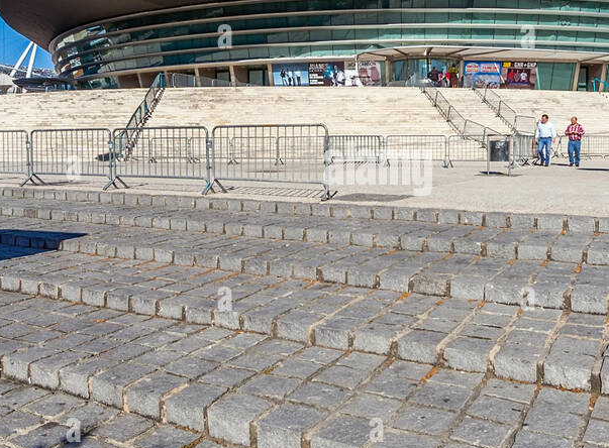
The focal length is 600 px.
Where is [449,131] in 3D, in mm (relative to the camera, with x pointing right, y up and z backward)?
(6574, 4152, -25993)

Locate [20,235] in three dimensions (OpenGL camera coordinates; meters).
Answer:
(-3.44, -0.13, -7.86)

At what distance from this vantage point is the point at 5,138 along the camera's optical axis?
58.5 ft

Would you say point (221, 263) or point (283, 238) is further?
point (283, 238)

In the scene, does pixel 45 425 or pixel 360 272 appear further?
pixel 360 272

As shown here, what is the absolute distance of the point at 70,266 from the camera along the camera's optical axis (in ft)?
21.2

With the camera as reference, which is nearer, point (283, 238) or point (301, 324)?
point (301, 324)

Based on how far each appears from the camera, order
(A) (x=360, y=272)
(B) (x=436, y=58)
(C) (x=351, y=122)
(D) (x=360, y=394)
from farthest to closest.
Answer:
(B) (x=436, y=58)
(C) (x=351, y=122)
(A) (x=360, y=272)
(D) (x=360, y=394)

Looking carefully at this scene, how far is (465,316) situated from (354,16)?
158 feet

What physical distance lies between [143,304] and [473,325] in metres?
2.66

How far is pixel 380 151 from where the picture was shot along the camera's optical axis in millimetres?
16162

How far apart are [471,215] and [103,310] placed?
13.4ft

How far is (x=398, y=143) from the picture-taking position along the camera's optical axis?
21332 millimetres

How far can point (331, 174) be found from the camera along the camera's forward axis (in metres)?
9.52

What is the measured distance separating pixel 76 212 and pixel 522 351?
743 cm

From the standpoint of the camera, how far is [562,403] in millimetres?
3048

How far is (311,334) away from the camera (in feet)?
13.6

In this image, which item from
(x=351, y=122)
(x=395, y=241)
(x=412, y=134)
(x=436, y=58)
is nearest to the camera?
(x=395, y=241)

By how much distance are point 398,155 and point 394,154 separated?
0.18m

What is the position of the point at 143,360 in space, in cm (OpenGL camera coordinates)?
(-100, -87, -399)

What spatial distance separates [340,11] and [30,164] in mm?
39882

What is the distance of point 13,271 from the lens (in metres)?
6.24

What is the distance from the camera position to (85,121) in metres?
29.8
